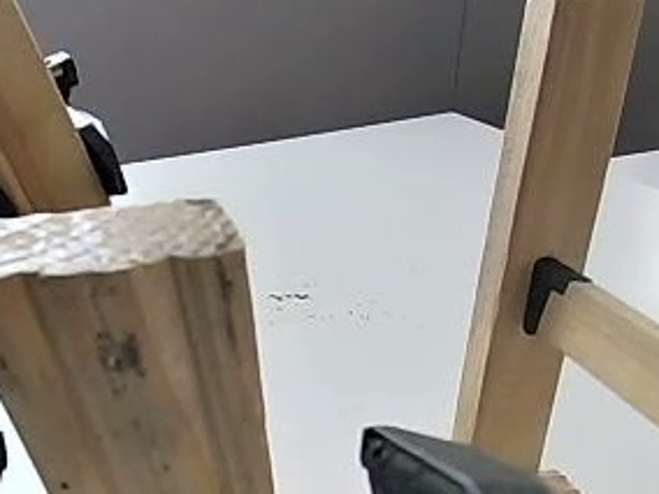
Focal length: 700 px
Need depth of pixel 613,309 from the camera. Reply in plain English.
It's roughly 8.6 inches from the lens.
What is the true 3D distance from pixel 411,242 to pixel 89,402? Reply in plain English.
approx 23.0 inches
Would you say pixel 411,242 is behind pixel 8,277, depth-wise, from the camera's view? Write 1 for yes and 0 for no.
1
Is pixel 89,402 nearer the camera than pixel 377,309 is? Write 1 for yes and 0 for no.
1
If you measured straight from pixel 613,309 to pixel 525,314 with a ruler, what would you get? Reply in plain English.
It's about 1.4 inches.
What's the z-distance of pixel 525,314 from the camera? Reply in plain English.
Roughly 9.9 inches.
